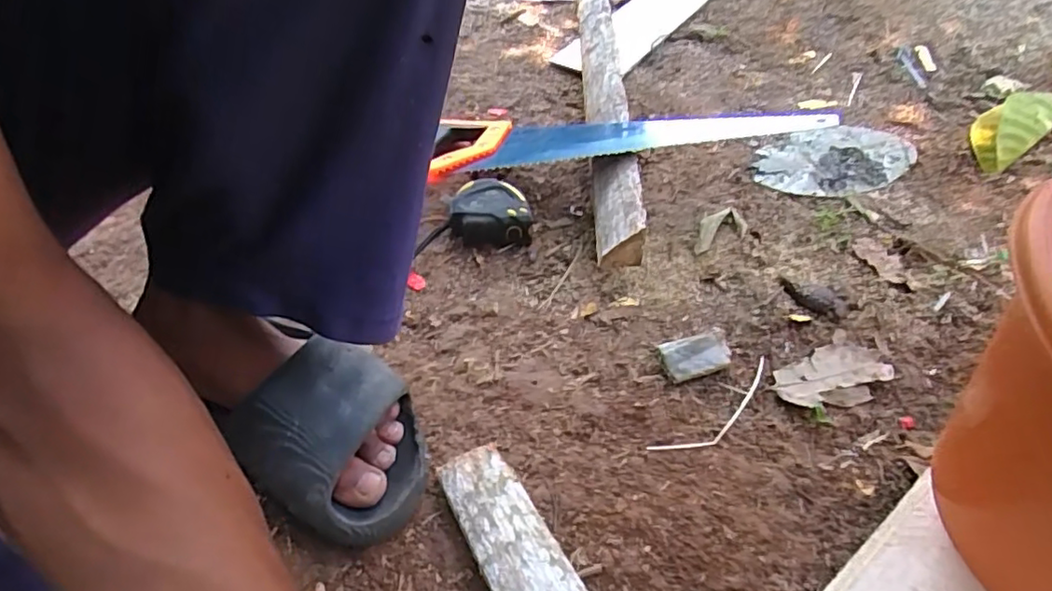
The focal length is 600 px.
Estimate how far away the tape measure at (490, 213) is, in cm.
60.6
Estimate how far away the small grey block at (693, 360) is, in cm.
50.2
